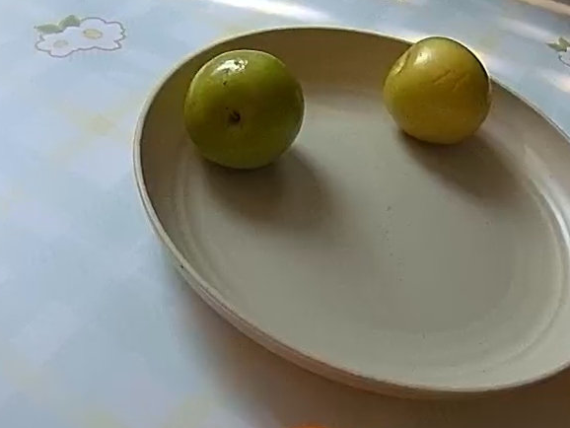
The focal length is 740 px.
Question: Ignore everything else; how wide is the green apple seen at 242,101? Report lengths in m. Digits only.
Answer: 0.046

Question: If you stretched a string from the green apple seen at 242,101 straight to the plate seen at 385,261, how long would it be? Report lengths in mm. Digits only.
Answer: 80

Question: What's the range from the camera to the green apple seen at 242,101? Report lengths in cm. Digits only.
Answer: 26.4

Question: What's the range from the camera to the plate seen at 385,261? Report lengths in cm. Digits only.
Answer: 27.5

